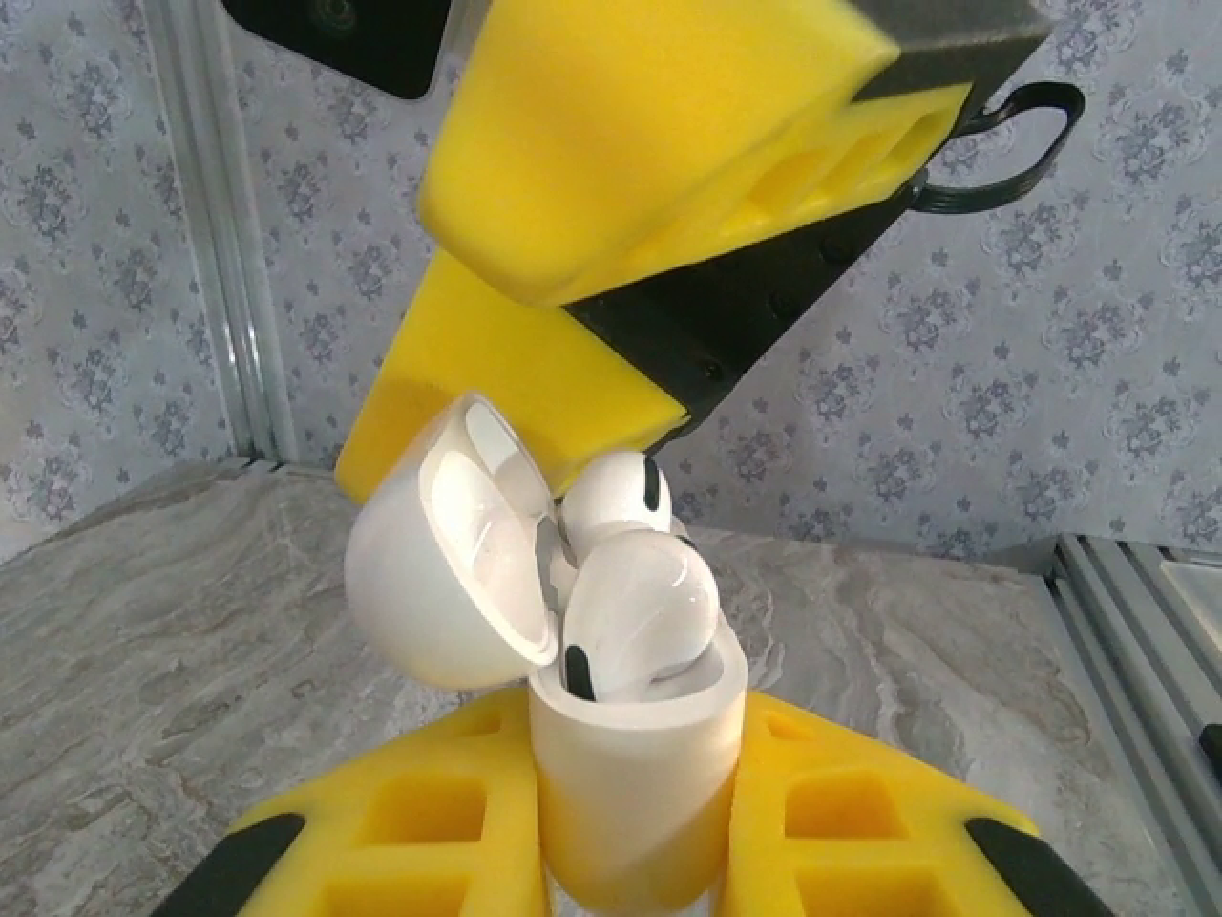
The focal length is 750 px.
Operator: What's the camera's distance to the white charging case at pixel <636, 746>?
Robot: 6 cm
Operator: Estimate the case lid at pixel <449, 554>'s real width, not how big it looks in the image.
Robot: 2 cm
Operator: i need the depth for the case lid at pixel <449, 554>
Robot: 6 cm
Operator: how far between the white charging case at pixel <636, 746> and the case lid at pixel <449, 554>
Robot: 2 cm
